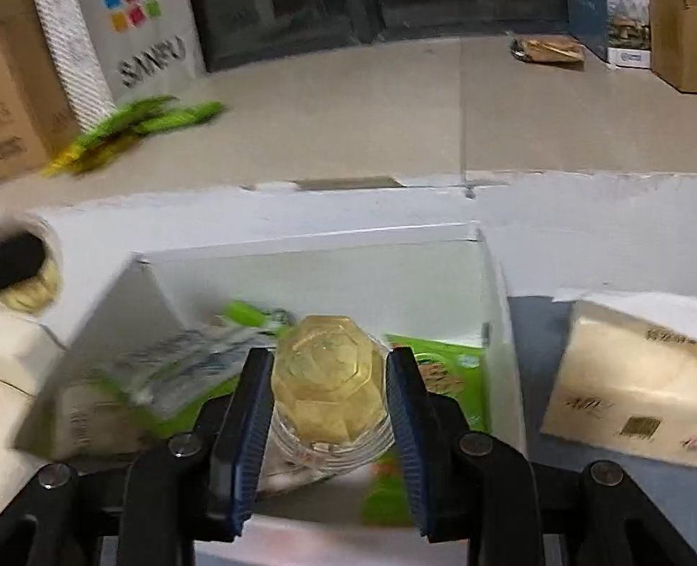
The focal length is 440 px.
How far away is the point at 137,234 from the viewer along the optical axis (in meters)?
0.46

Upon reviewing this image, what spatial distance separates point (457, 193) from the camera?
335 mm

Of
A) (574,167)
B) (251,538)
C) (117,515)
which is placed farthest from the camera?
(574,167)

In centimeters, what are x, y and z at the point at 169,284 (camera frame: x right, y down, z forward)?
(-15.9, 0.3, 36.7)

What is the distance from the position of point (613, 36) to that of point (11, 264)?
65.9 centimetres

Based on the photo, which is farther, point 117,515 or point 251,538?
point 251,538

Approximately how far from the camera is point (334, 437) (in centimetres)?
11.8

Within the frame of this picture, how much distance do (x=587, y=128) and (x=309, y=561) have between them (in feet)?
1.33

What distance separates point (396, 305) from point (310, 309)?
0.07 meters

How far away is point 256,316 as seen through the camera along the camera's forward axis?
1.154ft

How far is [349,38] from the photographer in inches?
30.66

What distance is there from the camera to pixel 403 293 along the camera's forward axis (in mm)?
335

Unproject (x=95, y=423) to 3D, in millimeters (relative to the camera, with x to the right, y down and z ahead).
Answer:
(-152, 89, 226)

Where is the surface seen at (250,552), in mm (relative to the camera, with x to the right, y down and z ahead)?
(-53, 154, 211)

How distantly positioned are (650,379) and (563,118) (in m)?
0.27

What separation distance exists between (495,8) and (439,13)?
11.0cm

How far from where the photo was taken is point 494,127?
381 millimetres

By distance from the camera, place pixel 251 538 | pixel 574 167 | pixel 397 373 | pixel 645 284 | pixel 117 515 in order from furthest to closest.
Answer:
1. pixel 645 284
2. pixel 574 167
3. pixel 251 538
4. pixel 397 373
5. pixel 117 515

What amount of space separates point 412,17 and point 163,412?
806 millimetres

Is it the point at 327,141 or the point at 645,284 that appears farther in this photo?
the point at 327,141

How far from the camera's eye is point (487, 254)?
27.7 centimetres

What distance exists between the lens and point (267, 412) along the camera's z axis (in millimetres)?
104

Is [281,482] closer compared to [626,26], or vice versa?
[281,482]
